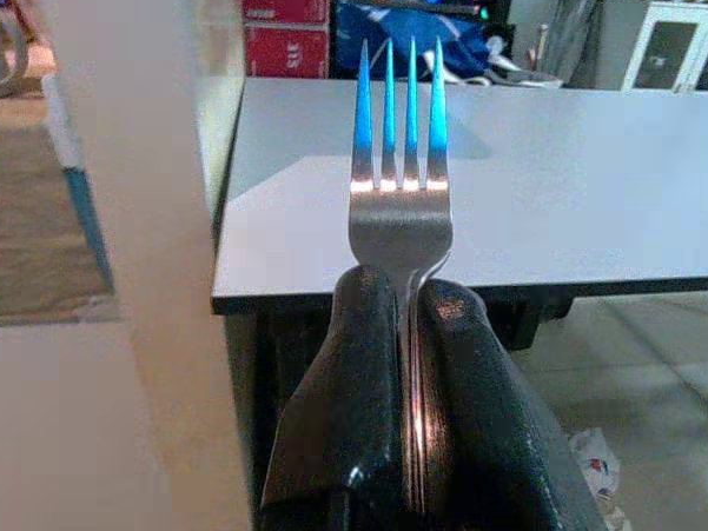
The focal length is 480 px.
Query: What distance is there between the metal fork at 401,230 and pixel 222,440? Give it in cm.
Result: approx. 50.3 cm
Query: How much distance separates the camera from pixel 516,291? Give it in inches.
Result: approx. 12.8 in
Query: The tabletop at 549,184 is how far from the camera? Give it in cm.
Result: approx. 48.3 cm
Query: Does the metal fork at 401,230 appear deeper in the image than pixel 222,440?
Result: no
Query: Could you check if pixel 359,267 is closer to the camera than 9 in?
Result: yes
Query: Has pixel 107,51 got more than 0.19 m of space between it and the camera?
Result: yes
